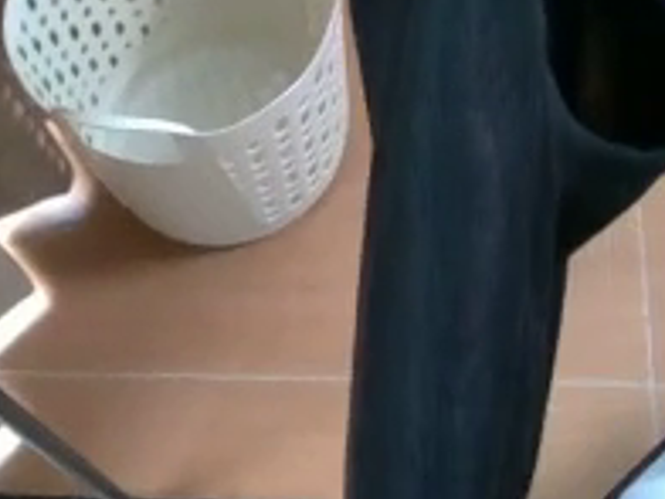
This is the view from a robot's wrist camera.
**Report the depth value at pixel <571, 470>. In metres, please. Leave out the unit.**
1.25

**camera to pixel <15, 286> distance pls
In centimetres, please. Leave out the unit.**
137

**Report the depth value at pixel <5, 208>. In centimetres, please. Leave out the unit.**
140

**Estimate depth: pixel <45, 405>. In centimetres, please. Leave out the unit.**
137

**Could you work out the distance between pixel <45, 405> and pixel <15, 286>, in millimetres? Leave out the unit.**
154

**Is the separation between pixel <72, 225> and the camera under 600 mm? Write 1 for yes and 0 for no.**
0

